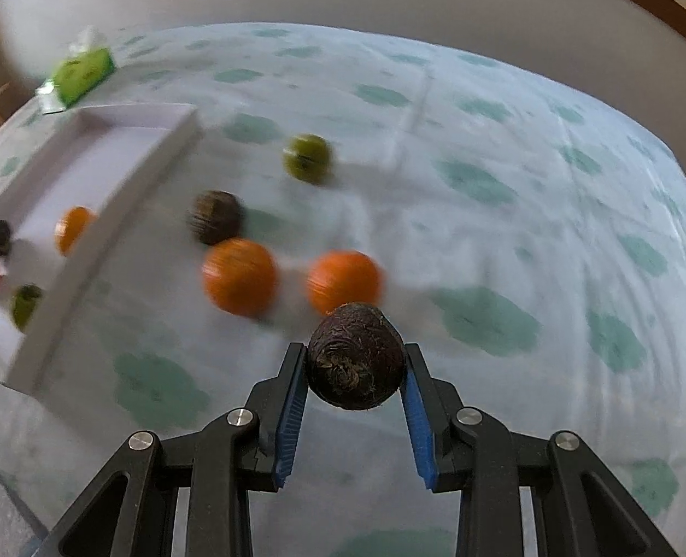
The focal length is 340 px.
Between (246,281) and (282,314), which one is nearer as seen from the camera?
(246,281)

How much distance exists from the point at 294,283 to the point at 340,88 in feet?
0.826

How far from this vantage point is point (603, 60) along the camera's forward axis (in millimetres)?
434

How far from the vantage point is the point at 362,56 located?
15.29 inches

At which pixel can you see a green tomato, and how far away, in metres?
(308, 158), 0.226 metres

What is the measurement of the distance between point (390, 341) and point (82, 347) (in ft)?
0.664

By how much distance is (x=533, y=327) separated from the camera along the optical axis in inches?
7.37

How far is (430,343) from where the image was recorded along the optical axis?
0.183 metres

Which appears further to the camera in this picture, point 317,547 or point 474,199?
point 474,199

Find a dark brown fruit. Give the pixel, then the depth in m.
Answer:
(216, 216), 0.202 m

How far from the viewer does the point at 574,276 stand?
0.679 ft

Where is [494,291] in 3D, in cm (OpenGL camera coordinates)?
(9.7, -0.9, -20.1)

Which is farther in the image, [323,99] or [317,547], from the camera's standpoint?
[323,99]

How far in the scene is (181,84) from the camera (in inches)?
13.89

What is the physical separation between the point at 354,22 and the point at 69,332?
2.594ft

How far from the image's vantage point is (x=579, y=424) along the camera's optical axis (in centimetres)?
15.2

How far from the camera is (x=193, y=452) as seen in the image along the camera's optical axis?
70 mm

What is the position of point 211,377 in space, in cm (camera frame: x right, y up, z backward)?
(-7.2, -5.5, -17.0)

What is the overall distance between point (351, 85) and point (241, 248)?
0.266 m
